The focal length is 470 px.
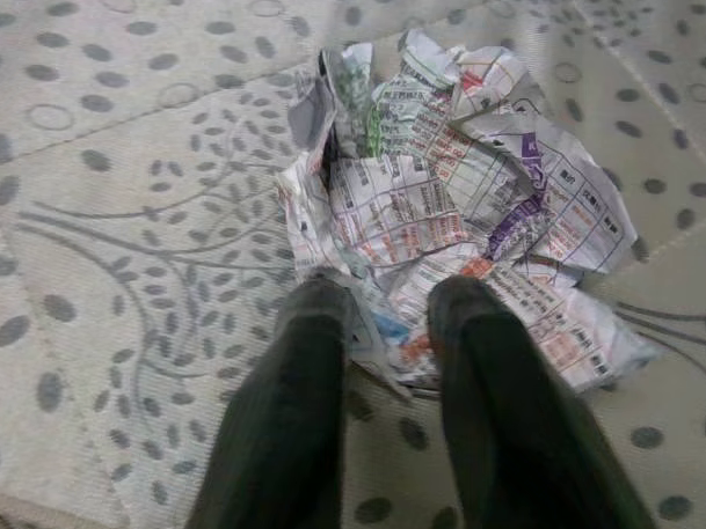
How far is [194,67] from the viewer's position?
0.127 meters

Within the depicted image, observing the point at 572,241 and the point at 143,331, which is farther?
the point at 572,241

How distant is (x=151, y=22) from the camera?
0.428 feet

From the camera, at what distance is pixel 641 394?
10.8 centimetres

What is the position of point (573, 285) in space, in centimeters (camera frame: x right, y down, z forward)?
(5.8, 0.6, 12.3)

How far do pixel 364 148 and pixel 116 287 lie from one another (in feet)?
0.248

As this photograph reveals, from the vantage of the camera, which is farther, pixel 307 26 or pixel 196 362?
pixel 307 26

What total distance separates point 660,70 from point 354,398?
14.5 cm

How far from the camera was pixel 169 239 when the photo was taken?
0.110 m

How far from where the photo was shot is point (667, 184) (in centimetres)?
13.2

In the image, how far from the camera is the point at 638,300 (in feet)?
0.378

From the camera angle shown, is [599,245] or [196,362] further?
[599,245]

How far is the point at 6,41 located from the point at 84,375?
92 millimetres

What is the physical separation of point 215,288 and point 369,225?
0.143 feet

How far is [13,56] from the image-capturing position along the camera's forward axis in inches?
4.75

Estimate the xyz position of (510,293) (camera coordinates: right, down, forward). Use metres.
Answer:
(0.040, 0.007, 0.119)

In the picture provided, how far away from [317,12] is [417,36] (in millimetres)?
31

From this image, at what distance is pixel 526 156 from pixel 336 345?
84 mm

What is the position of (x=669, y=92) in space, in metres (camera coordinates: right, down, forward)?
(0.100, -0.055, 0.149)

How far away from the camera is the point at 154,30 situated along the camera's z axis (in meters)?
0.130

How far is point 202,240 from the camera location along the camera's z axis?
11.1 cm
